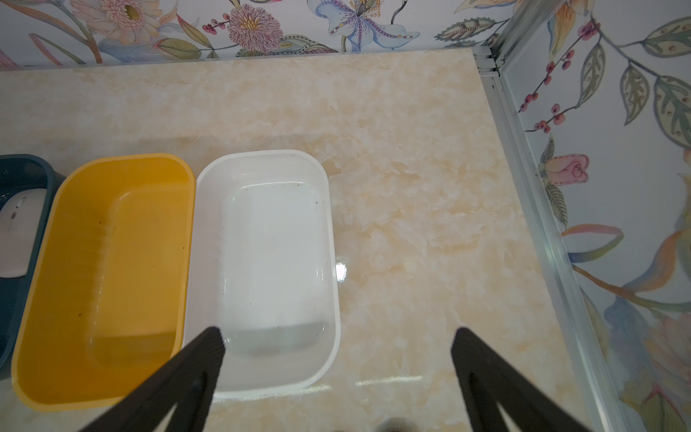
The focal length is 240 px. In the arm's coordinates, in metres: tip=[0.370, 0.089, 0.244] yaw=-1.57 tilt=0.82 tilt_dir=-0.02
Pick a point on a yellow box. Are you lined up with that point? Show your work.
Yellow box: pixel (104, 312)
Spot straight below the gripper: (334, 318)
Gap right in the image ≈ -0.288 m
Gap up in the image ≈ -0.001 m
Image right, in the arm's axes = (cos(yaw), sin(yaw)) = (cos(-1.57), sin(-1.57)) = (0.001, -1.000)
Image up, in the arm's axes = (-sin(yaw), cos(yaw)) = (1.000, 0.001)
Move = gap right * image right + gap up * image up = -0.288 * (0.001, -1.000) + (-0.001) * (1.000, 0.001) = (-0.001, 0.288) m
Target = tip + move = (0.370, 0.089) + (-0.001, 0.288) = (0.369, 0.377) m
Length of the move = sqrt((-0.001)^2 + 0.288^2) = 0.288 m
Lined up (within 0.02 m)? 0.288 >= 0.02, so no
